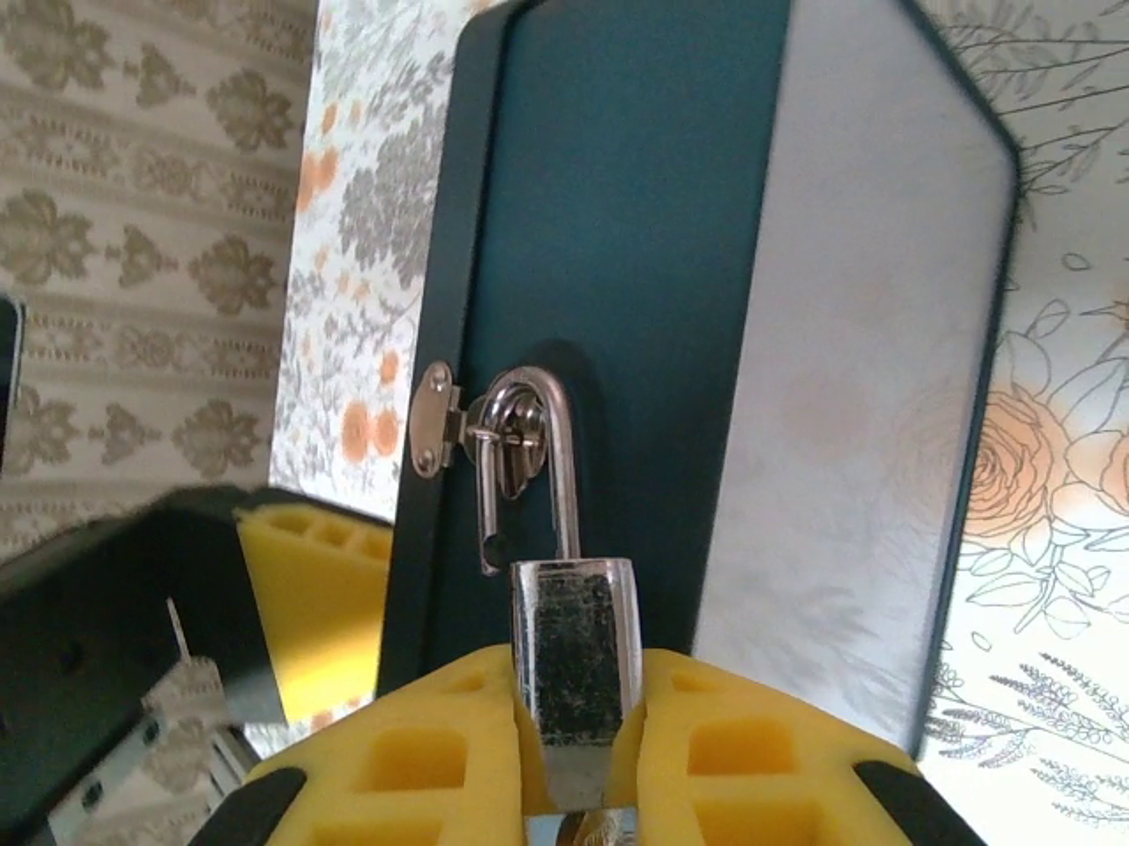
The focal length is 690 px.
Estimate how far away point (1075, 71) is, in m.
0.17
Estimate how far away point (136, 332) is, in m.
0.55
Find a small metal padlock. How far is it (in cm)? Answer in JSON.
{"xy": [577, 651], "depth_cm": 7.6}
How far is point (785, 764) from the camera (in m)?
0.07
